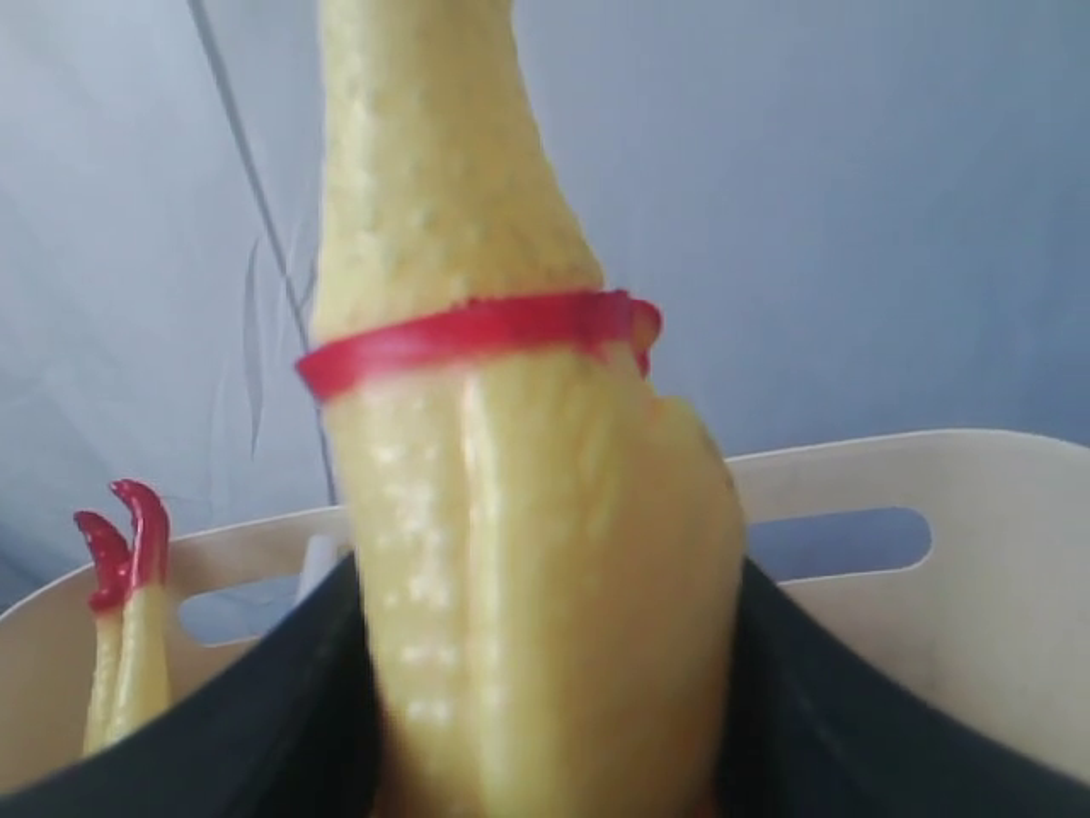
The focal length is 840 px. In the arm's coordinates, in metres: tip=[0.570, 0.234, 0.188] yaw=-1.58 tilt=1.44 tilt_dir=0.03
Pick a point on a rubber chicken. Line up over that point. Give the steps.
Rubber chicken: pixel (130, 685)
Going straight down, the gripper lands at: (538, 595)
Offset right in the image ≈ -0.165 m
Offset up in the image ≈ 0.109 m, after correcting for the viewing angle (in raw pixels, the point is below the landing spot)
Image right, in the arm's axes = (cos(yaw), sin(yaw)) = (cos(-1.58), sin(-1.58)) = (-0.009, -1.000)
Image up, in the arm's axes = (-sin(yaw), cos(yaw)) = (1.000, -0.009)
Move = offset right × image right + offset up × image up = -0.165 × (-0.009, -1.000) + 0.109 × (1.000, -0.009) = (0.110, 0.164) m
New position = tip + move = (0.570, 0.234) + (0.110, 0.164) = (0.680, 0.398) m
Distance to move = √(0.110² + 0.164²) = 0.197 m
Lined up before moving (within 0.02 m)? 0.197 ≥ 0.02, so no
